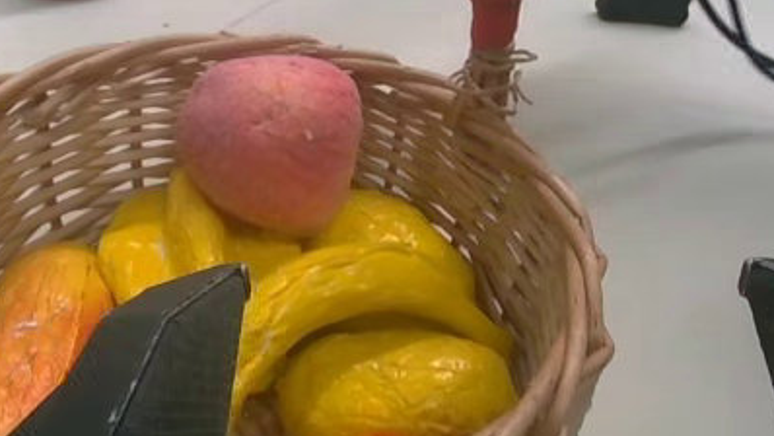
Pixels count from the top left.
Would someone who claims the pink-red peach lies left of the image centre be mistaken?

no

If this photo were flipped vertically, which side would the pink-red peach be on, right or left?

left

